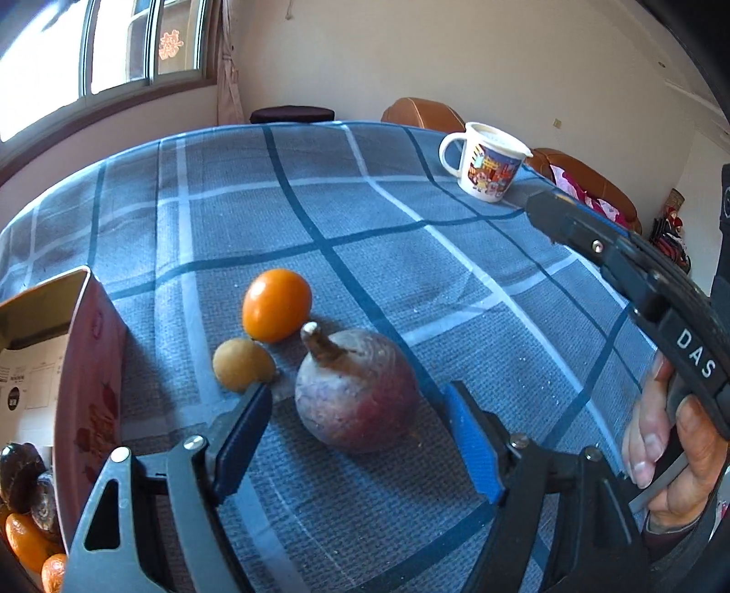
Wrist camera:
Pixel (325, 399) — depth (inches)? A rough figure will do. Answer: 4
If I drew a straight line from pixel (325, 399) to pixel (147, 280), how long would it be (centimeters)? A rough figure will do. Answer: 16
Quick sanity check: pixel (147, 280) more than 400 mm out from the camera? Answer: nope
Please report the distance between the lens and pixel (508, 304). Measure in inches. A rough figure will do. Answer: 8
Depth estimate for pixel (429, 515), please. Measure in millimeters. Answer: 96
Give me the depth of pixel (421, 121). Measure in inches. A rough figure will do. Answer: 40
